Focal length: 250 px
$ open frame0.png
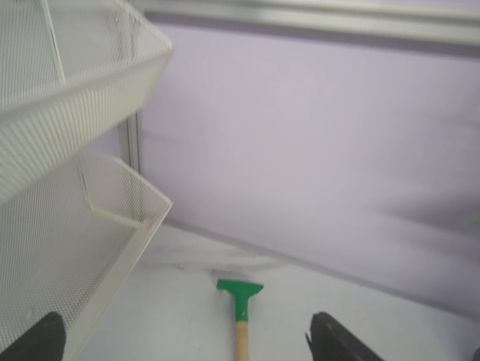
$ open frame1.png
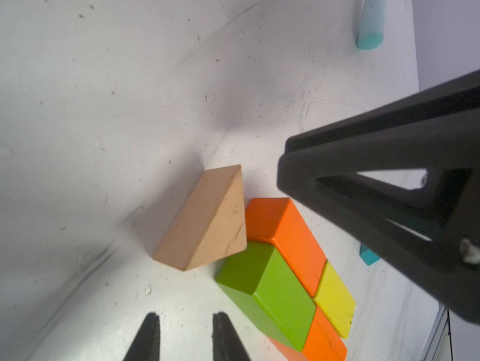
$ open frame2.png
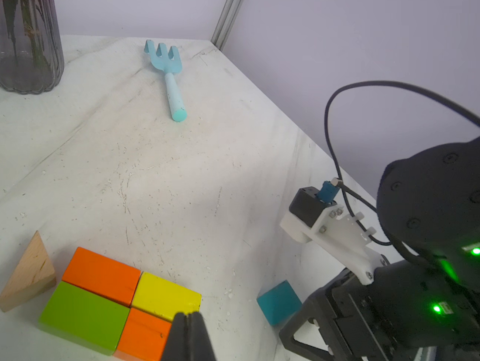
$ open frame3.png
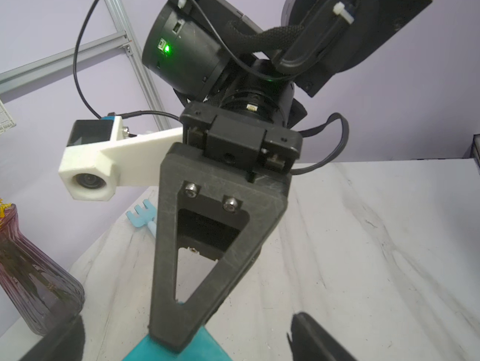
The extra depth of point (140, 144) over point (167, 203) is 3.2 cm.
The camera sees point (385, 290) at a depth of 35.5 cm.
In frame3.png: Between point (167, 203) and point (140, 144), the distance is 5.3 cm.
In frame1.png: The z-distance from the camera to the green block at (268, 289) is 13.9 cm.
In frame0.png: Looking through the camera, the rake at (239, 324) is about 36.7 cm away.
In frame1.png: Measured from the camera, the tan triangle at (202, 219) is 11.7 cm away.
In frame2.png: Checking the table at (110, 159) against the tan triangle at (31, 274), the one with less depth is the tan triangle.
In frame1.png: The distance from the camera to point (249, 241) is 15.9 cm.
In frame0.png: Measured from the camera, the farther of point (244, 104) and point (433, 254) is point (433, 254).
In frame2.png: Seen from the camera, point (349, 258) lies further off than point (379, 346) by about 4.1 cm.
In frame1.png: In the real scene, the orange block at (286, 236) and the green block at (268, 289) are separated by 3.1 cm, point to point.
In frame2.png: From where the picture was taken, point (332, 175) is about 57.0 cm away.
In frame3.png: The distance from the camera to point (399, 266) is 37.7 cm.
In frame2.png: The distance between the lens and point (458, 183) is 15.9 cm.
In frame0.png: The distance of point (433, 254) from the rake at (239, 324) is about 35.1 cm.
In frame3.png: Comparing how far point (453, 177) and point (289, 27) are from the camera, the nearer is point (289, 27).
